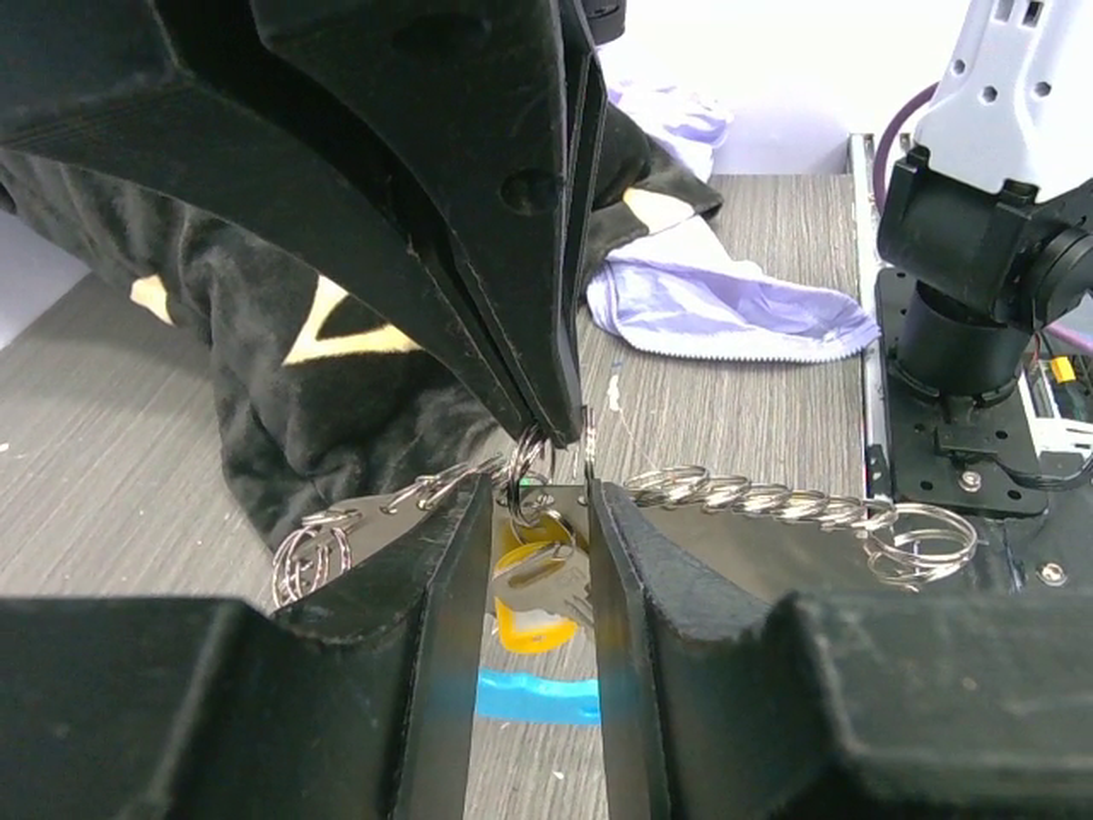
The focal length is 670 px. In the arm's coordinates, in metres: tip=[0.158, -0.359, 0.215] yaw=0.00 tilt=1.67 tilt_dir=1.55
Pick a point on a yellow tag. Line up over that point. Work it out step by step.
Yellow tag: pixel (525, 632)
Where the gripper would land: (536, 488)
Offset right in the image ≈ -0.011 m
Offset up in the image ≈ -0.010 m
Image right, in the arm's axes = (cos(yaw), sin(yaw)) = (cos(0.00), sin(0.00)) = (1.000, 0.000)
Image up, in the arm's axes = (-sin(yaw), cos(yaw)) = (0.000, 1.000)
Move = offset right · image right + offset up · image up = -0.011 · (1.000, 0.000) + (-0.010) · (0.000, 1.000) = (-0.011, -0.010) m
Goal = tip + move = (0.158, -0.359) + (-0.011, -0.010) = (0.147, -0.369) m
Length of the move = √((-0.011)² + (-0.010)²) = 0.015 m
Lined up to begin with (within 0.02 m)? 0.015 < 0.02, so yes
